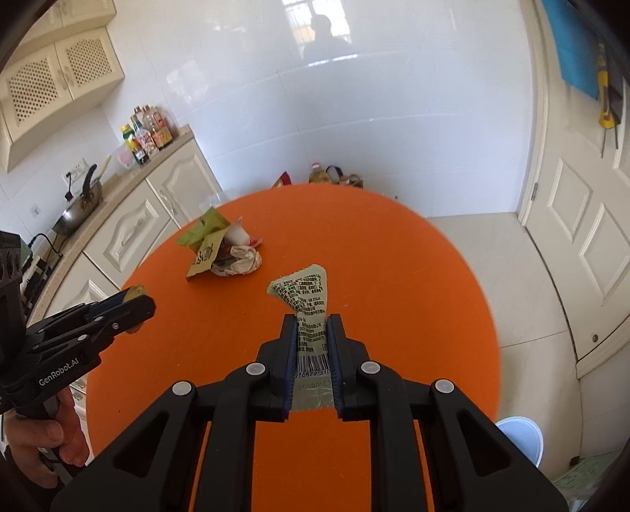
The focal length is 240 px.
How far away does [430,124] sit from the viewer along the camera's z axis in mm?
873

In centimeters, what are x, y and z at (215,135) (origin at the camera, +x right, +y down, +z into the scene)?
(-48.1, -63.9, 106.2)

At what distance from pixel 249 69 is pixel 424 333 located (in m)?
1.144

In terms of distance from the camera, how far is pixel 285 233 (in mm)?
331

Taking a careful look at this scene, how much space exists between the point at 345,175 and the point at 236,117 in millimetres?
618

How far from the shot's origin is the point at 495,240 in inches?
39.87

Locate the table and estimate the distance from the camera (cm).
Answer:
[394,276], 23.2 cm

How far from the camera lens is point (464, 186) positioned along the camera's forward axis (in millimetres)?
1058

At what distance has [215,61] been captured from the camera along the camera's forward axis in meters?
0.757

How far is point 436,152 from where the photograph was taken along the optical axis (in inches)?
38.07

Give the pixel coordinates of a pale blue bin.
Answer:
(522, 437)

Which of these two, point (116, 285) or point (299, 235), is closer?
point (299, 235)

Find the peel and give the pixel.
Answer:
(134,292)

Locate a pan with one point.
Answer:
(77, 209)

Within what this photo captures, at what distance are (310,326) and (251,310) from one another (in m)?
0.156

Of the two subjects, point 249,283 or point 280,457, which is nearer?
point 280,457

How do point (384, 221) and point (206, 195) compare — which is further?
point (206, 195)

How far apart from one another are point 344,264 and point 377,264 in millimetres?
36

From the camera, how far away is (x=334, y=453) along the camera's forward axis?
0.137 metres

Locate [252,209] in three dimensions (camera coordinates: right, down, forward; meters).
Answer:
(-0.098, -0.088, 0.408)

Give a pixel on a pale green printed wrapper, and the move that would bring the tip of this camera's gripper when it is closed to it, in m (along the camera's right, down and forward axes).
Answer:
[305,294], offset (-0.003, -0.018, 0.000)

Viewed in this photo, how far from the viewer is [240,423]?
51 mm
